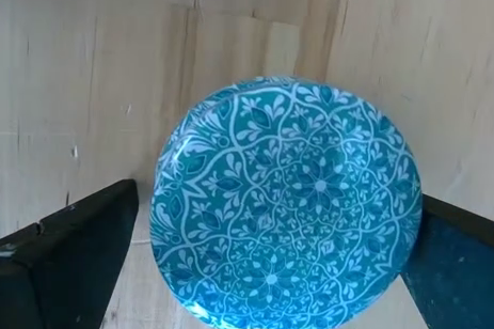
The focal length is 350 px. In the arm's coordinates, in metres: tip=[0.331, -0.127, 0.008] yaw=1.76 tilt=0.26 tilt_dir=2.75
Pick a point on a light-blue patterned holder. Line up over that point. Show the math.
Light-blue patterned holder: pixel (287, 204)
Going straight down, the gripper lands at: (256, 203)
Offset right in the picture ≈ 0.000 m
Offset up in the picture ≈ 0.009 m
Picture right, in the arm's axes = (cos(yaw), sin(yaw)) = (cos(1.76), sin(1.76)) = (-0.188, 0.982)
Picture up, in the arm's axes = (-sin(yaw), cos(yaw)) = (-0.982, -0.188)
Move = offset right · picture right + offset up · picture up = 0.000 · (-0.188, 0.982) + 0.009 · (-0.982, -0.188) = (-0.009, -0.002) m
Target = tip + move = (0.331, -0.127) + (-0.009, -0.002) = (0.322, -0.129) m
Distance to move = √((-0.009)² + (-0.002)²) = 0.009 m
Already lined up (within 0.02 m)? 0.009 < 0.02, so yes
